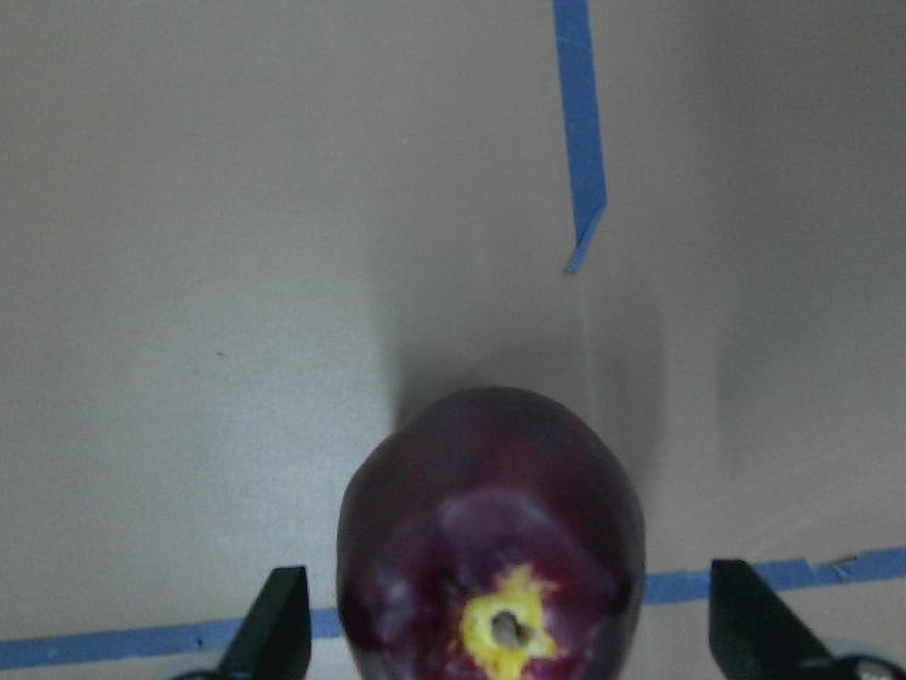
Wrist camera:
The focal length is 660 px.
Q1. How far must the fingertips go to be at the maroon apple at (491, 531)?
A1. 3.7 cm

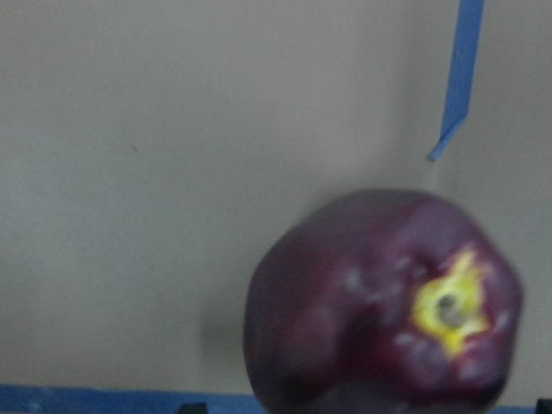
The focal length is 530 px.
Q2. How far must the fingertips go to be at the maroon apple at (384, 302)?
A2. 3.9 cm

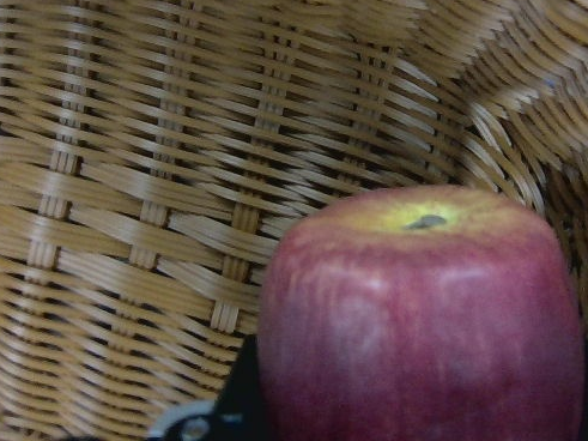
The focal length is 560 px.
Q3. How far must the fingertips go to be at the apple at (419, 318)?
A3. 5.4 cm

